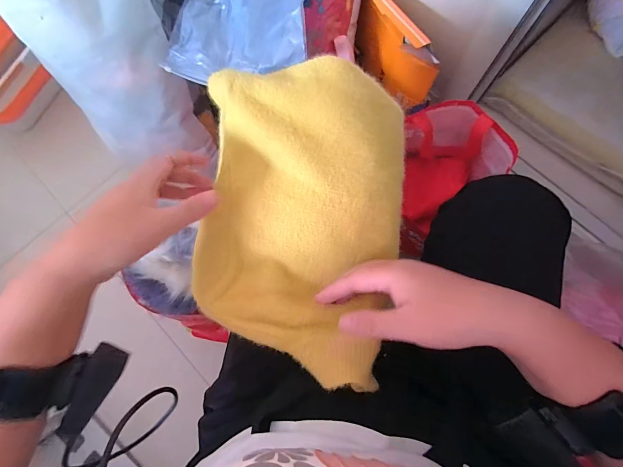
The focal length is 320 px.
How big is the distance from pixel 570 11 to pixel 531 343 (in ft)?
2.89

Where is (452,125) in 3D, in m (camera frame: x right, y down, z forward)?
(0.249, -0.190, 0.573)

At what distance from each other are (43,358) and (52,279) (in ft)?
0.20

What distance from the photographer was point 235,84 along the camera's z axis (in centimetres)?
31.9

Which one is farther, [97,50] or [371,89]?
[97,50]

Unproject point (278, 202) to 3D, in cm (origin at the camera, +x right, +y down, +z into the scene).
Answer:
(-3.2, -3.0, 31.9)

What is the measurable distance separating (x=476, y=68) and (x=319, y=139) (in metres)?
0.47

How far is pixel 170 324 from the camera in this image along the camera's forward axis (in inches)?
31.08

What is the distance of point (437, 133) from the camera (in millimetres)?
596

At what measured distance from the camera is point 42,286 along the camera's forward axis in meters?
0.24

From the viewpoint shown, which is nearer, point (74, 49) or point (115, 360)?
point (115, 360)

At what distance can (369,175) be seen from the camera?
12.28 inches

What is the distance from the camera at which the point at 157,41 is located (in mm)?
568

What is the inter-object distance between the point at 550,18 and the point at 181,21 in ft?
2.63

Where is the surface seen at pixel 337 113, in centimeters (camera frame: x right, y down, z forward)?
(2.4, -11.2, 30.2)

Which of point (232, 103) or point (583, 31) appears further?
point (583, 31)

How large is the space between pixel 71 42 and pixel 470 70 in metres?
0.69

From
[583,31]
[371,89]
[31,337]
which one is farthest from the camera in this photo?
[583,31]

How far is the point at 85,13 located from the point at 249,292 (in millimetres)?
510

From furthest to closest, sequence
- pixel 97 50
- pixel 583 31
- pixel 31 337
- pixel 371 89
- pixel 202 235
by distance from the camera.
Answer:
1. pixel 583 31
2. pixel 97 50
3. pixel 202 235
4. pixel 371 89
5. pixel 31 337

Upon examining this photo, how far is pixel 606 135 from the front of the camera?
65.0 cm

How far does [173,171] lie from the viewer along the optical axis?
31.9 centimetres

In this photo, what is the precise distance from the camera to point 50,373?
0.852ft
